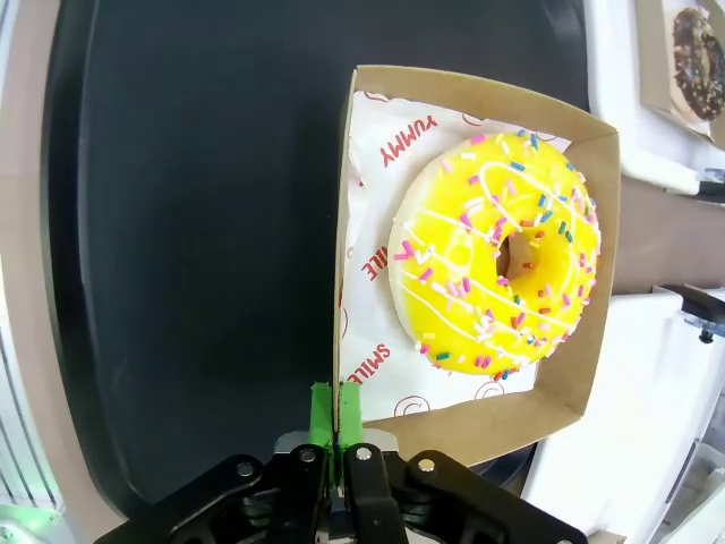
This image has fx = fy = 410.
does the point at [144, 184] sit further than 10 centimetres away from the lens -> Yes
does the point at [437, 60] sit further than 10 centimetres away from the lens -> Yes
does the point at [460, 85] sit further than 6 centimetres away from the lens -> Yes
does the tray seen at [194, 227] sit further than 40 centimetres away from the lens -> No
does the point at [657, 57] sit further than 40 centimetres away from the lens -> No
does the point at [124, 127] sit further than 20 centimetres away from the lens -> No
